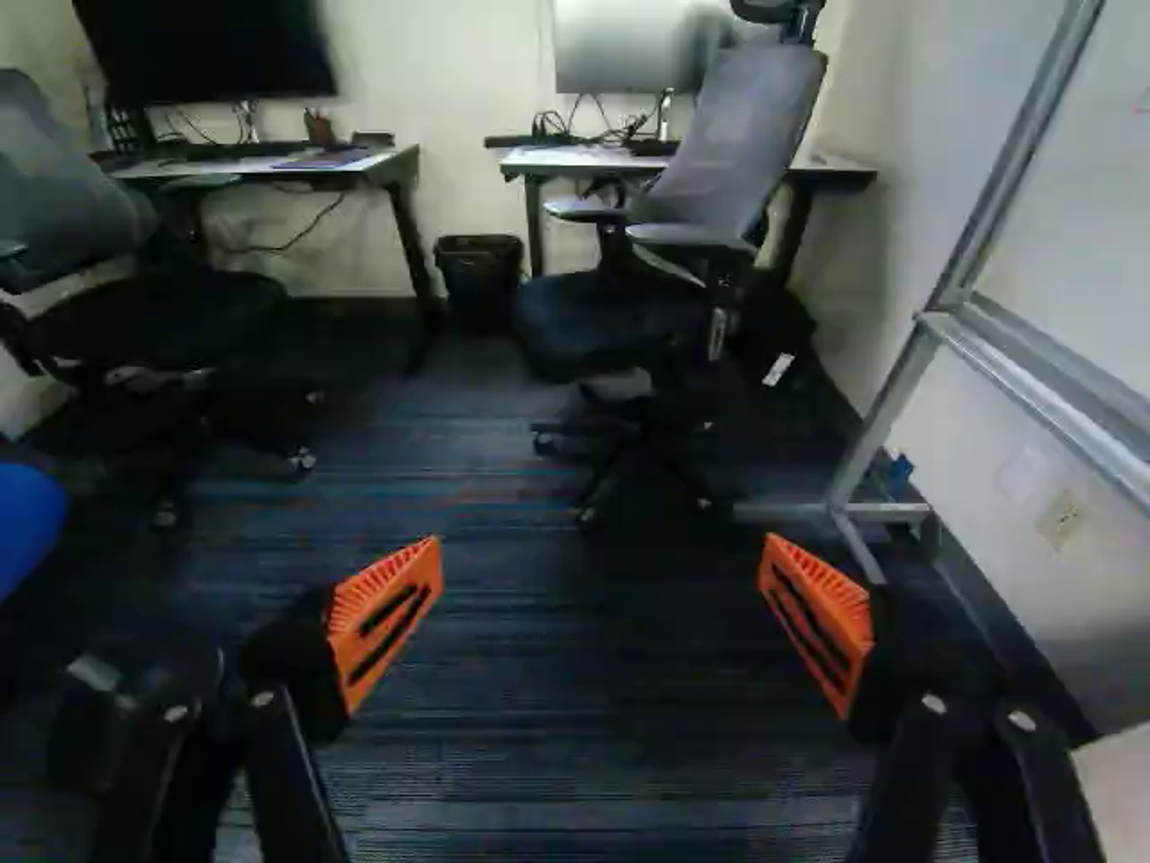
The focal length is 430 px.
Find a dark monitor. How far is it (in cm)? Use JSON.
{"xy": [166, 53], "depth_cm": 140.8}
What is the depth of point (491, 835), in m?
0.74
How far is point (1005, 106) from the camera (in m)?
0.95
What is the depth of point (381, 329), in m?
2.13
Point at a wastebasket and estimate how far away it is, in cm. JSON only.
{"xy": [480, 265], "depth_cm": 190.5}
